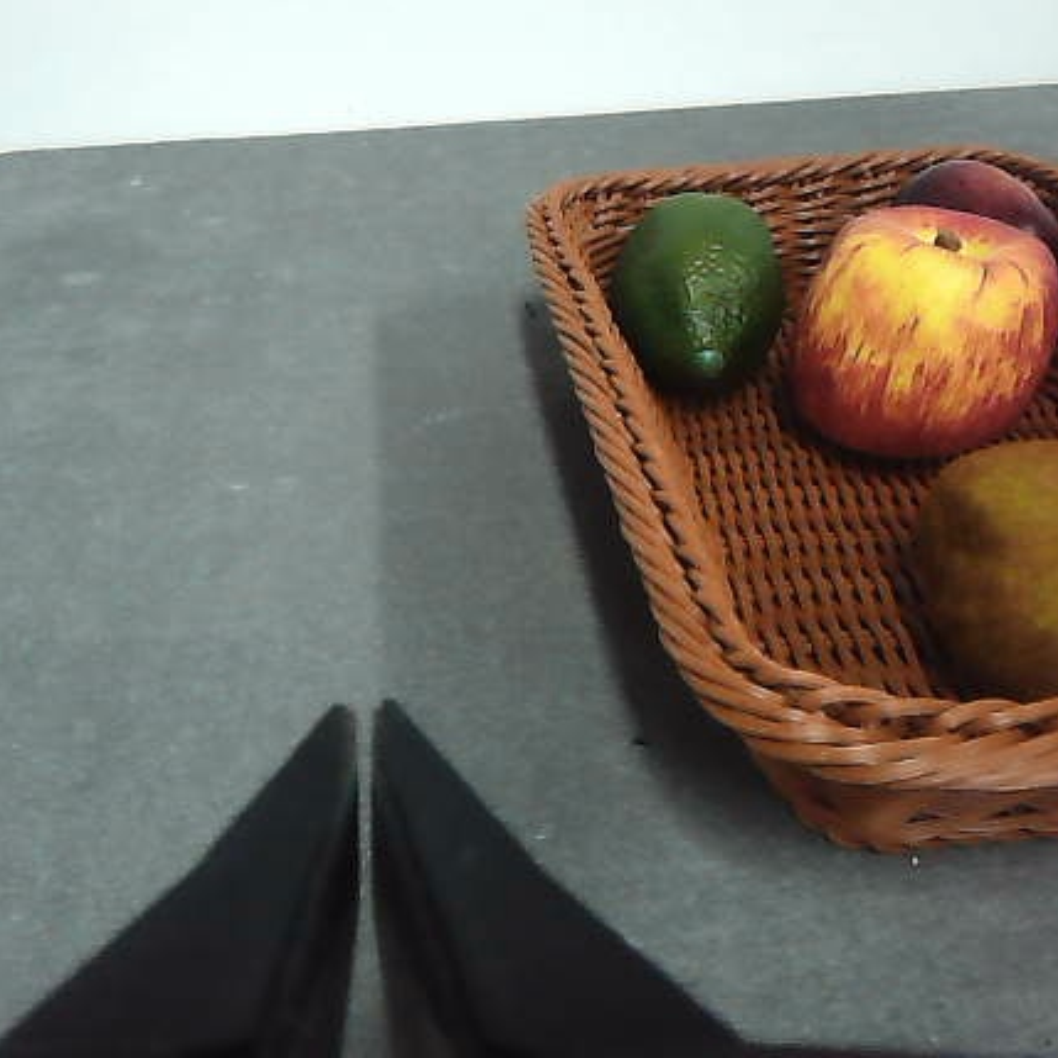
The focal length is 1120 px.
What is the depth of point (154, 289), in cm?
51.4
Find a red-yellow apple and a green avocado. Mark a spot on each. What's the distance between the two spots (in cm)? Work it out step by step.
Red-yellow apple: pixel (930, 311), depth: about 30.3 cm
Green avocado: pixel (696, 282), depth: about 35.7 cm
Difference in the image plane: about 5.0 cm
Depth difference = 35.7 - 30.3 = 5.4 cm
Straight-line distance = sqrt(difference in the image plane^2 + depth difference^2) = sqrt(5.0^2 + 5.4^2) = 7.4 cm
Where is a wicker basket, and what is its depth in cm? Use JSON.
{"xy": [768, 533], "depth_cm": 31.8}
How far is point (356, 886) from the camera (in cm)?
11.5
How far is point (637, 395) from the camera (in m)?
0.290
